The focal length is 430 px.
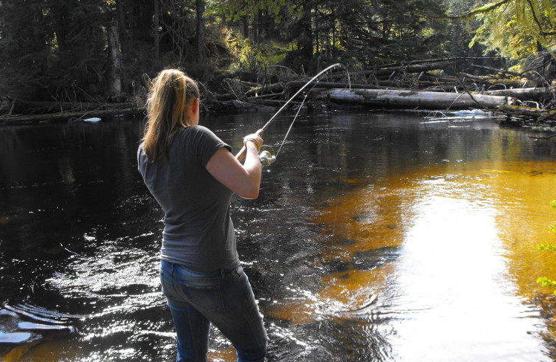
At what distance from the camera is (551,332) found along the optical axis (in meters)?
3.13

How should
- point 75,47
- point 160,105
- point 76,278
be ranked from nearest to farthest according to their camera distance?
point 160,105, point 76,278, point 75,47

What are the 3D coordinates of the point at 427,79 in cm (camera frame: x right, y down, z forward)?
(790, -534, 2285)

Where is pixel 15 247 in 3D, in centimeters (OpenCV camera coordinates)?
(-329, 84, 546)

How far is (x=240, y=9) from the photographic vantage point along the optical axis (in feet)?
23.5

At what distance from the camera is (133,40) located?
100ft

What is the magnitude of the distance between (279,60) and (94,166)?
19648 millimetres

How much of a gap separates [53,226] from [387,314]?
16.3ft

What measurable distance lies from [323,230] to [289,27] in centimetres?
2424

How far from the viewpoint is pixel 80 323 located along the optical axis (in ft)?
12.1

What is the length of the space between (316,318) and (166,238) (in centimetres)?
179

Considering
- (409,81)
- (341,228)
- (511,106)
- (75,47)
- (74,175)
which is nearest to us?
(341,228)

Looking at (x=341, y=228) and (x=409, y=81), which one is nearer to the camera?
(x=341, y=228)

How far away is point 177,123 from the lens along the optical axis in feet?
6.80

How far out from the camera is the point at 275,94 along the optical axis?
23.1 meters

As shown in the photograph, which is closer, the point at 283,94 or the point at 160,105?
the point at 160,105

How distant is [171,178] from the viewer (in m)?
2.05

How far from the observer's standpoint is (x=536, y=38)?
6380mm

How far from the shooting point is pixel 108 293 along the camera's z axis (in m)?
4.17

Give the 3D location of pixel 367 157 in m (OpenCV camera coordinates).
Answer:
(2.09, -0.56, 10.14)

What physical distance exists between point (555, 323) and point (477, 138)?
950 cm

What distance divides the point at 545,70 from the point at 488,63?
3928 cm

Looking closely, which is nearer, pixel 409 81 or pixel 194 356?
pixel 194 356
